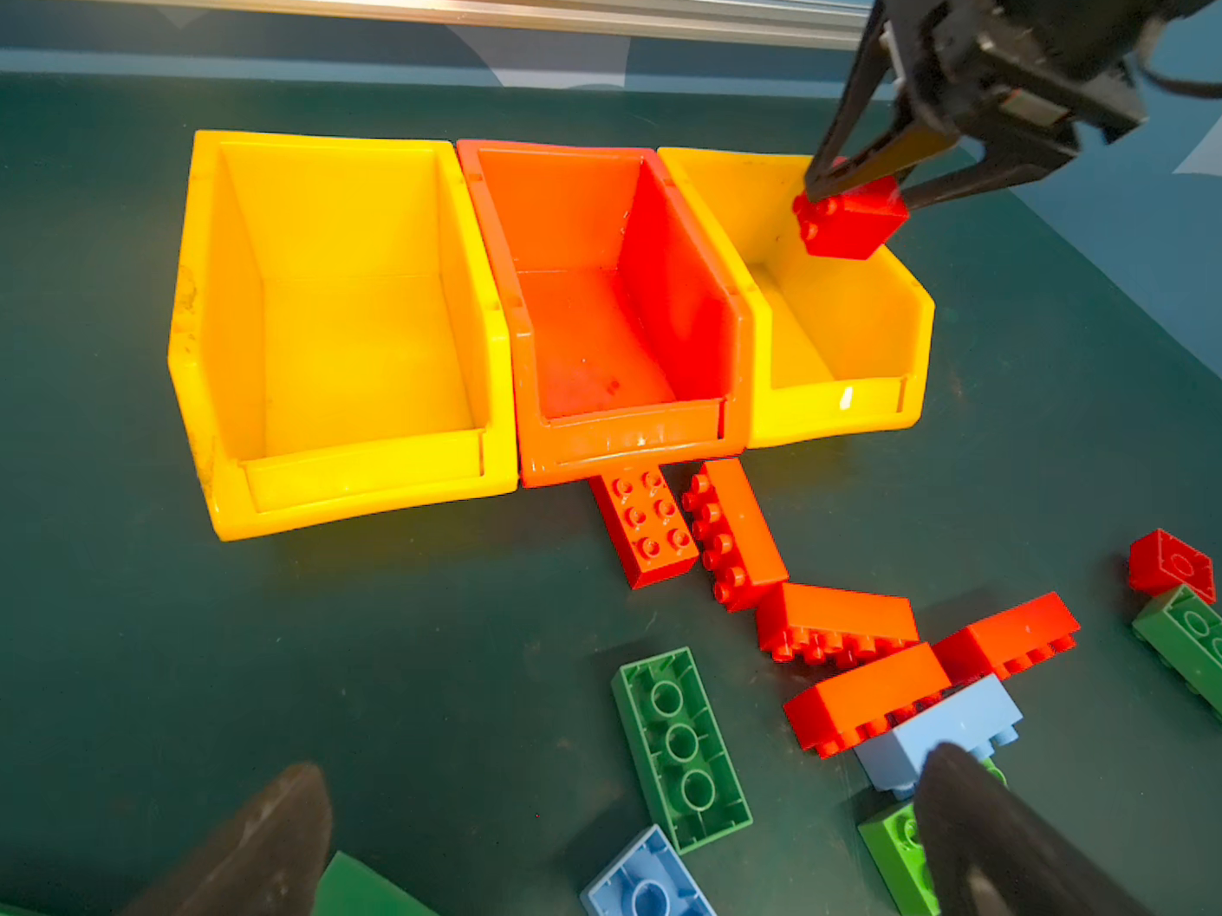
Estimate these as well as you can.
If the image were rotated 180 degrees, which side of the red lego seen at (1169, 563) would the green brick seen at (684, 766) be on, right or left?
Right.
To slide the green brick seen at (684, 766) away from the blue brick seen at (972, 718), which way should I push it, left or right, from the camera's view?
Left.
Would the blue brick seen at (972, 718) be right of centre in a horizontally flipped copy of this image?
No.
